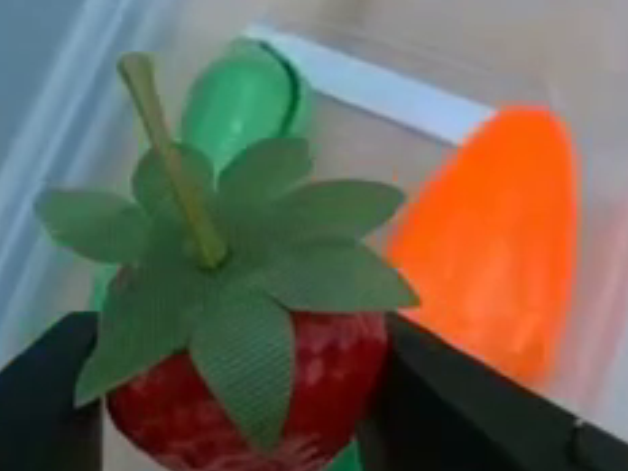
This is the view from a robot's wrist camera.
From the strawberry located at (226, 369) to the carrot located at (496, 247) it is 10.6 centimeters.
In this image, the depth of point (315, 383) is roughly 8.8 centimeters.
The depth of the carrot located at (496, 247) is 18.0 centimeters.
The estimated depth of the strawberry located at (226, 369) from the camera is 8.3 centimeters.
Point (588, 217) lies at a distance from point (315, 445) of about 14.7 centimeters.
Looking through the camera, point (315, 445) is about 9.2 centimeters away.
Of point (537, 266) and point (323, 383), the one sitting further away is point (537, 266).
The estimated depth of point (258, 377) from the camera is 8.4 centimeters.
